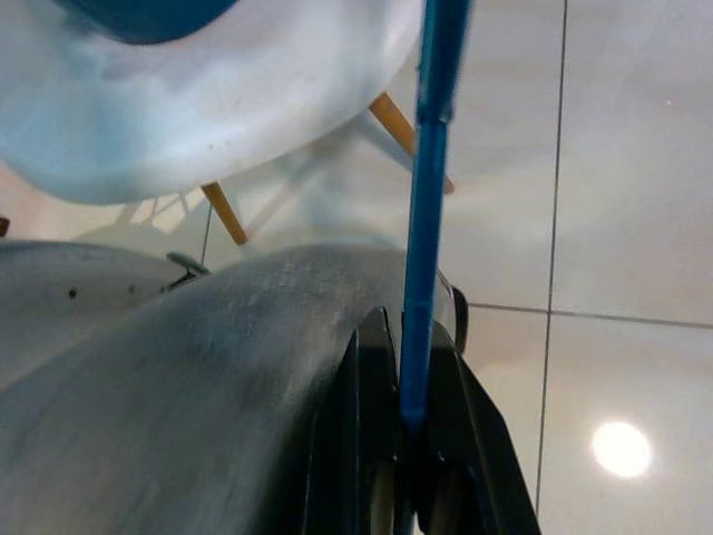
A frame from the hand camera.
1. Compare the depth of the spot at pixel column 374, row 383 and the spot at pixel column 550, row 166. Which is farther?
spot at pixel column 550, row 166
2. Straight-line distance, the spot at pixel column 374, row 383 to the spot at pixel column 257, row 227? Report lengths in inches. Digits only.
27.6
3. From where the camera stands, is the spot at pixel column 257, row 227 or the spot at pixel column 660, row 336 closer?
spot at pixel column 660, row 336
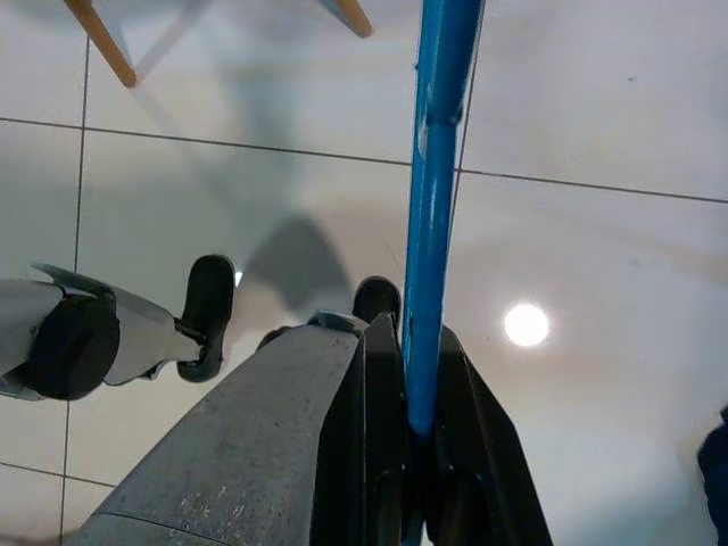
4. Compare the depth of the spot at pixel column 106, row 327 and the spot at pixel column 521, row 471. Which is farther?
spot at pixel column 106, row 327
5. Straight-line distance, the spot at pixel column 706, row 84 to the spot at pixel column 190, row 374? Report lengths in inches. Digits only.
31.9
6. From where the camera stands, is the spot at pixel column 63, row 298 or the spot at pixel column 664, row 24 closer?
spot at pixel column 63, row 298
